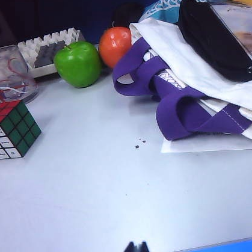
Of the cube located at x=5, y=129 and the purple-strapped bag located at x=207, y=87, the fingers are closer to the purple-strapped bag.
